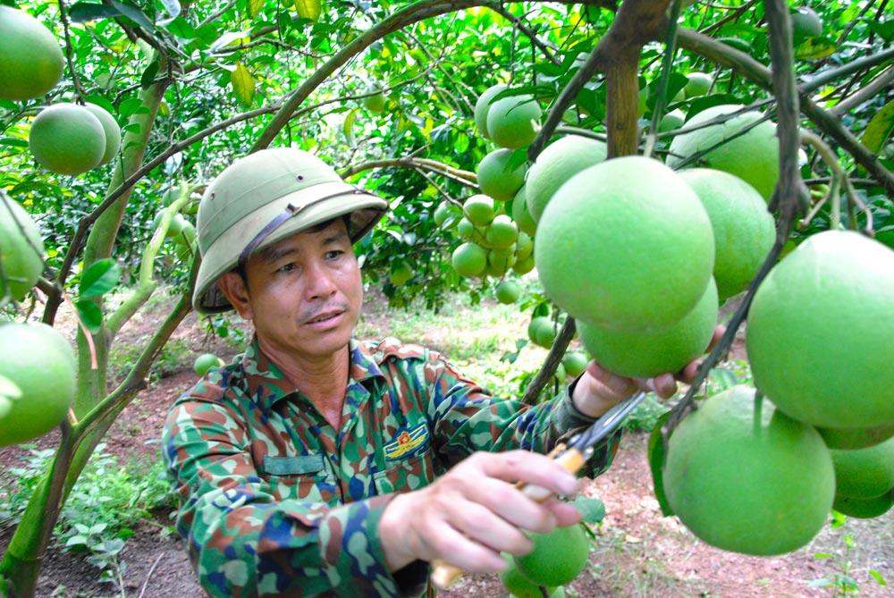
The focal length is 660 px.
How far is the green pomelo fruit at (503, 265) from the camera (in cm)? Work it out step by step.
Endpoints: (488, 262), (515, 262)
Actual size ≈ 12.9 cm
Apparent size = 515 - 488 = 27 px
Distance from the camera = focal length * actual size / apparent size = 660 * 12.9 / 27 = 315.3 cm
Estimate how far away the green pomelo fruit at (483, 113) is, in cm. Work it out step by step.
Endpoints: (503, 84), (483, 137)
Actual size ≈ 16.8 cm
Apparent size = sqrt((503 - 483)^2 + (137 - 84)^2) = 57 px
Distance from the camera = focal length * actual size / apparent size = 660 * 16.8 / 57 = 194.5 cm
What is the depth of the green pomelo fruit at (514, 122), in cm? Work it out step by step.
Endpoints: (486, 121), (540, 121)
Actual size ≈ 14.3 cm
Apparent size = 540 - 486 = 54 px
Distance from the camera = focal length * actual size / apparent size = 660 * 14.3 / 54 = 174.8 cm
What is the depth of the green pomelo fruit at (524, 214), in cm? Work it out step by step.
Endpoints: (518, 191), (532, 236)
Actual size ≈ 11.7 cm
Apparent size = sqrt((532 - 518)^2 + (236 - 191)^2) = 47 px
Distance from the camera = focal length * actual size / apparent size = 660 * 11.7 / 47 = 164.3 cm
